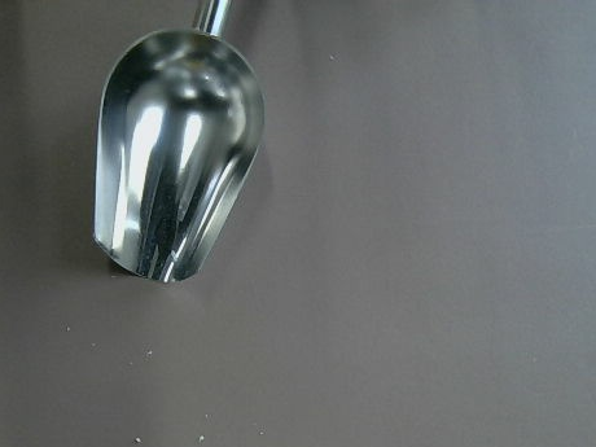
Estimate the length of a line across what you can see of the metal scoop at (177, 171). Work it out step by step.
Actual size ~ 14.8 cm
Edges: (172, 282), (184, 30)
Size in pixels = sqrt((184 - 172)**2 + (282 - 30)**2) = 252 px
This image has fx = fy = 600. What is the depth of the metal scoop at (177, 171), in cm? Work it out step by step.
Distance from the camera = focal length * actual size / size in pixels = 600 * 14.8 / 252 = 35.2 cm
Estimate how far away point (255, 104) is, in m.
0.357
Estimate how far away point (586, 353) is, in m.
0.393
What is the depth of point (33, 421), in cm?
37.5
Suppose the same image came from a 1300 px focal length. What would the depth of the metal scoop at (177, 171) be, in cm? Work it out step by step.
Distance from the camera = focal length * actual size / size in pixels = 1300 * 14.8 / 252 = 76.3 cm
